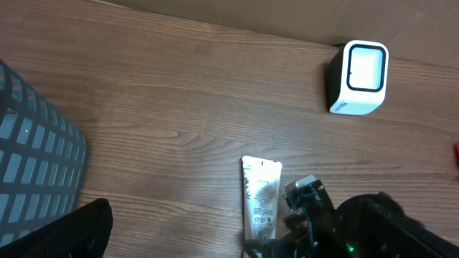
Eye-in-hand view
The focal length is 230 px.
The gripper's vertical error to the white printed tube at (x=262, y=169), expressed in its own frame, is 18 cm down.
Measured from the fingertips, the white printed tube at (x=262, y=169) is 33 cm away.
